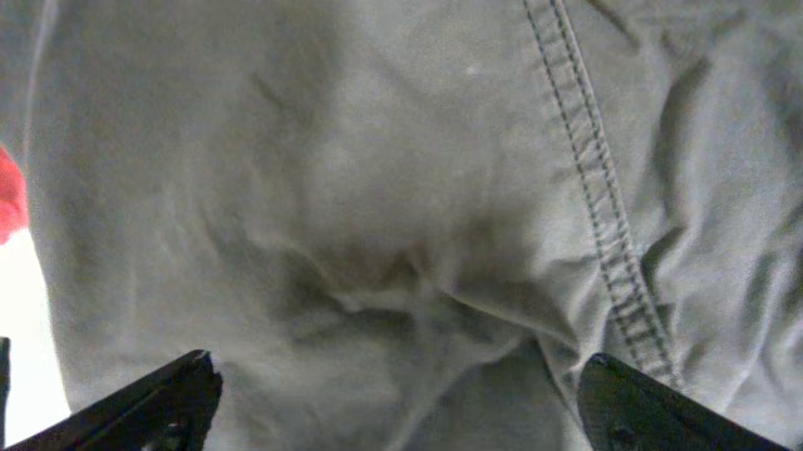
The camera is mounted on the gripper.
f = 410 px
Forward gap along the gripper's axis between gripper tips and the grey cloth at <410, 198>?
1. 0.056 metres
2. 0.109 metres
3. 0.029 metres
1. 0.056 metres
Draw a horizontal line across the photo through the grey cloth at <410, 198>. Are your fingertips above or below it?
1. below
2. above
1. below
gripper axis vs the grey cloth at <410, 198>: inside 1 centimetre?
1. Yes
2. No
2. No
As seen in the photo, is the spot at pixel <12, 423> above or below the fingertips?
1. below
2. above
1. below
